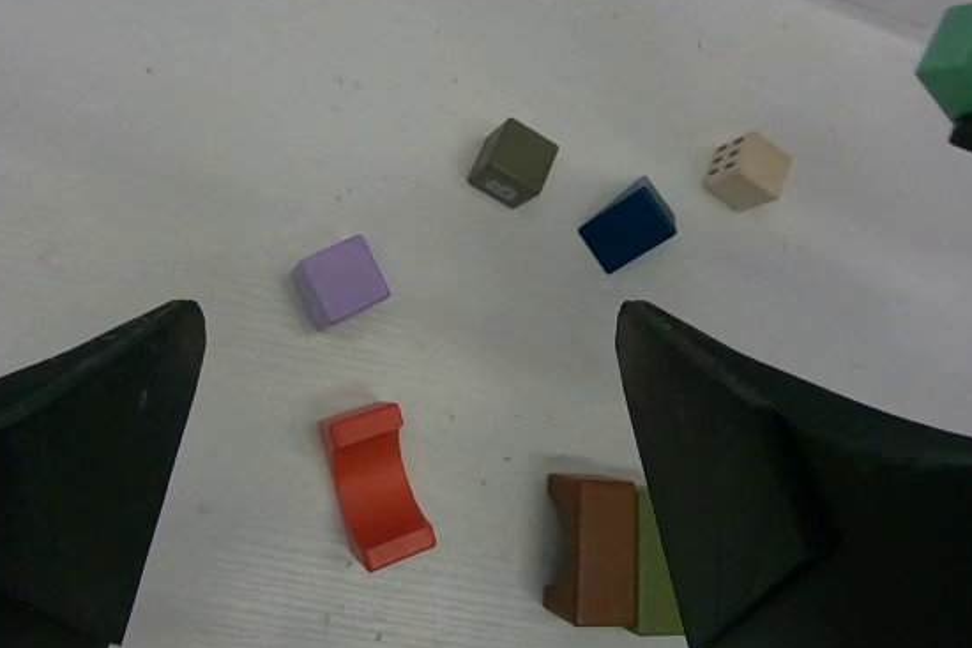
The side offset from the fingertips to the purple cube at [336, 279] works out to 34 mm to the left.
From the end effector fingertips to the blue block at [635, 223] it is 229 mm.
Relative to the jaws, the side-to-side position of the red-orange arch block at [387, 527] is 13 mm to the left.
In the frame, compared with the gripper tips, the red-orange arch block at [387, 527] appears lower.
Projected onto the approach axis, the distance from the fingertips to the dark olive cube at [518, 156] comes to 163 mm.
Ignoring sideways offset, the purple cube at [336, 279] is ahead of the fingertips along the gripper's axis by 95 mm.
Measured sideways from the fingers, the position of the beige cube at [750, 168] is 176 mm to the right.
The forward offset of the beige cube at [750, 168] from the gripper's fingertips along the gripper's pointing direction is 191 mm.
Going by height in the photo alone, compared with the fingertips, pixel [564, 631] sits lower.
